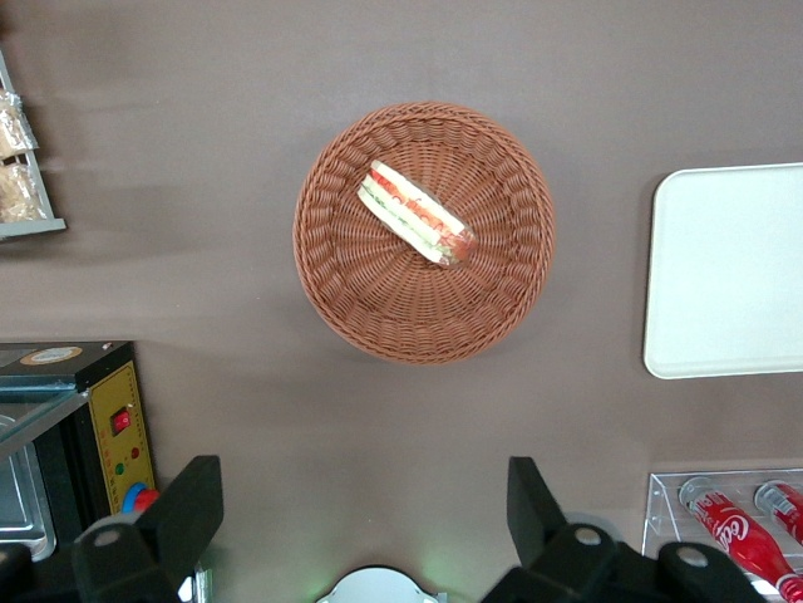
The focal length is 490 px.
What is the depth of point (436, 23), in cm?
54.0
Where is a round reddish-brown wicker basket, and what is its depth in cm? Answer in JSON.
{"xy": [377, 314], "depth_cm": 60.6}
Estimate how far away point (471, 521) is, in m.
0.70
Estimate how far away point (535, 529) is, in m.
0.12
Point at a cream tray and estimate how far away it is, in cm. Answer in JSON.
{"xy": [728, 270], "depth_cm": 60.7}
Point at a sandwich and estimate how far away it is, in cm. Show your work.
Location: (414, 211)
Edges: (399, 236), (430, 197)
Apparent size = sqrt((430 - 399)^2 + (236 - 197)^2) = 50 px
True size: about 4.9 cm
Depth = focal length * true size / apparent size = 490 * 4.9 / 50 = 48.0 cm
